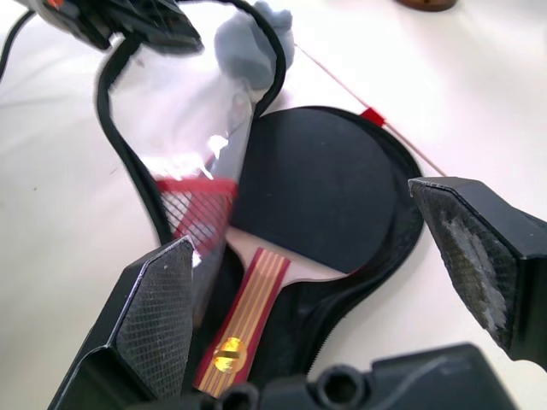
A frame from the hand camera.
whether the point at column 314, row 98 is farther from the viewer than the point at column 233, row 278 Yep.
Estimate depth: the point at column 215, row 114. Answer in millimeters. 316
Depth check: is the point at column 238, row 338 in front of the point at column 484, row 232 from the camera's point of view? Nope.
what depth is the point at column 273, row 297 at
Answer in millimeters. 233
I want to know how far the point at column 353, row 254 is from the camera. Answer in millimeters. 260
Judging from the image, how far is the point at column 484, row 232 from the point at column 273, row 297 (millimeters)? 181
